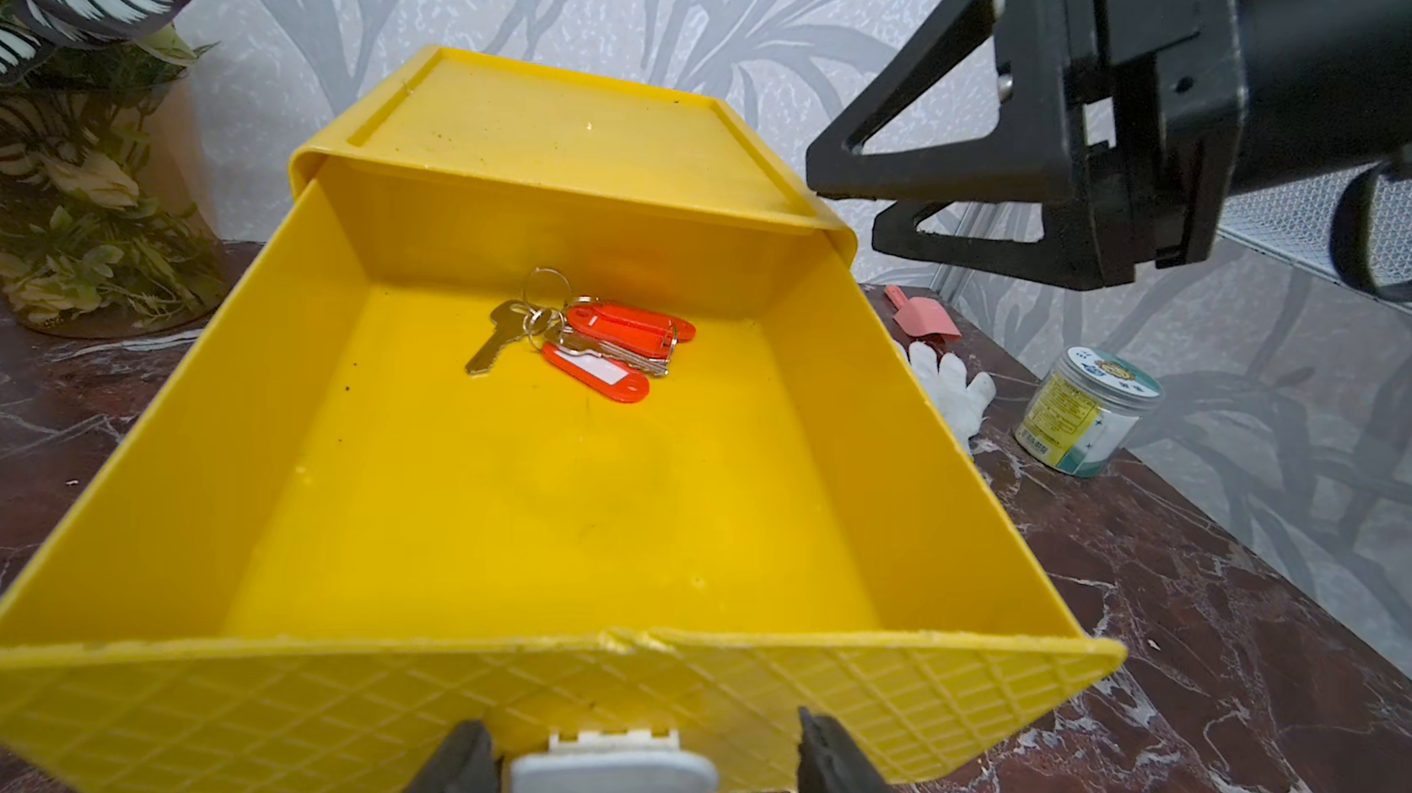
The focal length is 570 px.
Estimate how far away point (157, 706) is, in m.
0.083
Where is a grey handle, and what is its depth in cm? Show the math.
Position in the image: (610, 786)
Edges: (507, 790), (717, 770)
Span in pixels = √((717 − 507)² + (790 − 770)²) = 211 px
Physical span ≈ 3.7 cm
Depth = focal length × physical span / span in pixels = 570 × 3.7 / 211 = 10.0 cm
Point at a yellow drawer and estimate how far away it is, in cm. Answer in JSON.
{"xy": [453, 710], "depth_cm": 9.3}
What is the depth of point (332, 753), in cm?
9.7
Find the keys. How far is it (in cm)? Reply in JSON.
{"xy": [592, 338], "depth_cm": 23.6}
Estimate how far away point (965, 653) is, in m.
0.099
